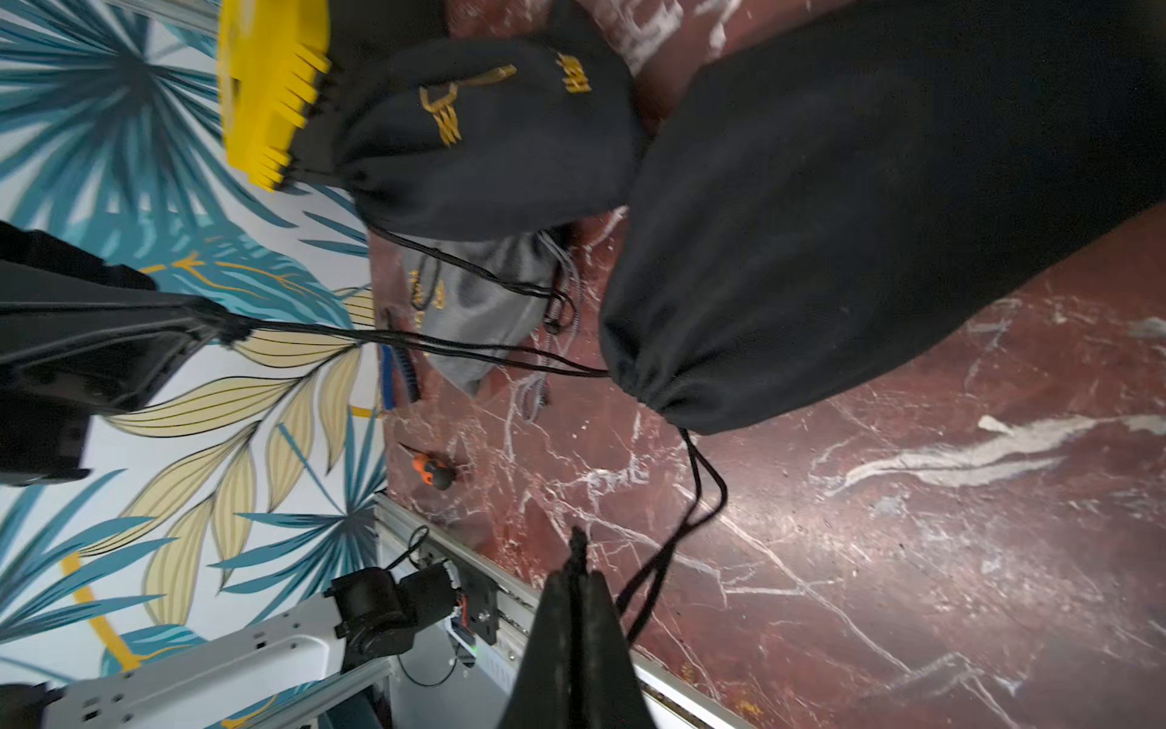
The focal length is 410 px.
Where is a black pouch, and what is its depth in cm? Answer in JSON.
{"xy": [492, 132], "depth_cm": 24.0}
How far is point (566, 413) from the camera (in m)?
0.374
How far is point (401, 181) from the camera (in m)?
0.258
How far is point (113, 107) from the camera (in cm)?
55.4
